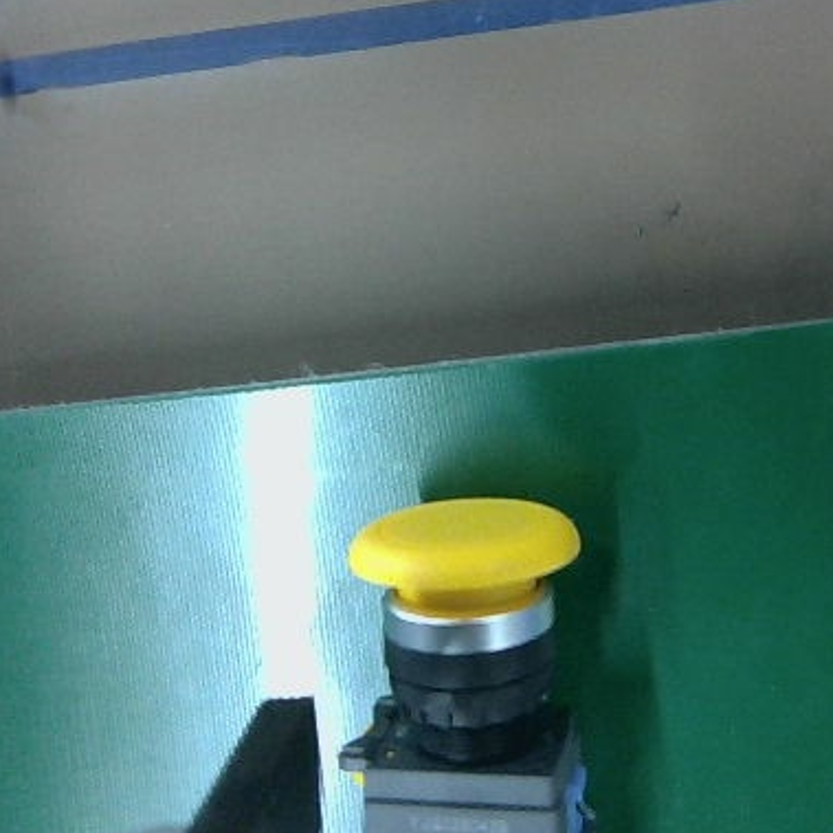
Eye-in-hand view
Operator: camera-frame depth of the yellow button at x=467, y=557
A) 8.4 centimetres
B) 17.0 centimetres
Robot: B
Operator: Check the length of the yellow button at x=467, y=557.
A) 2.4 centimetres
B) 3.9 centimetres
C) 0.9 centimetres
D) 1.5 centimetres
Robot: B
